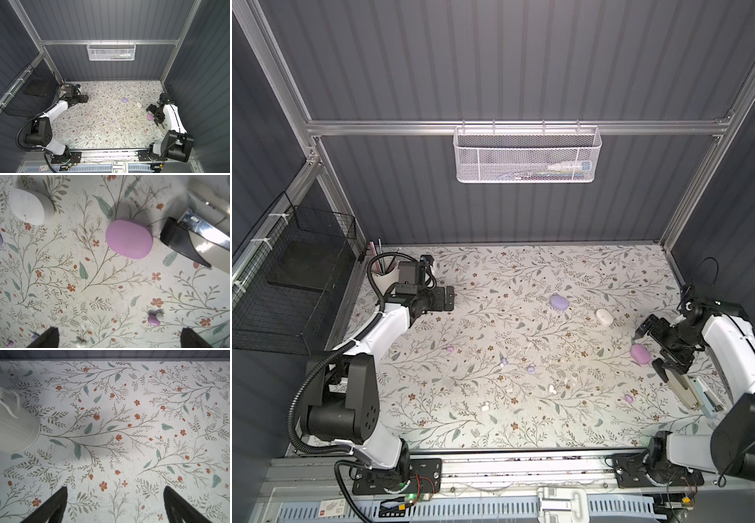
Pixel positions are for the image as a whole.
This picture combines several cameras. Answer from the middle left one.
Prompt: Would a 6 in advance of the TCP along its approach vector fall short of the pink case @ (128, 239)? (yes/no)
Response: no

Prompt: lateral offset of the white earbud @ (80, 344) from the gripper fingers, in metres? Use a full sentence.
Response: Relative to the jaws, the side-to-side position of the white earbud @ (80, 344) is 0.099 m left.

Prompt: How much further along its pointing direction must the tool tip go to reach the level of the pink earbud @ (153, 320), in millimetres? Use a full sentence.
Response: To be level with the pink earbud @ (153, 320), the gripper must still advance 85 mm.

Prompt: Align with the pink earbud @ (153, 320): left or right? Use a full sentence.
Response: Compared with the jaws, the pink earbud @ (153, 320) is off to the right.

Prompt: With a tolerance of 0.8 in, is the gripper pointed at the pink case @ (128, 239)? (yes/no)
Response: no

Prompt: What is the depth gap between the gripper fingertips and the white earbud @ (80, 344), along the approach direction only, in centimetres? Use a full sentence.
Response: The remaining forward travel before the fingers are even with the white earbud @ (80, 344) is 12.9 cm.

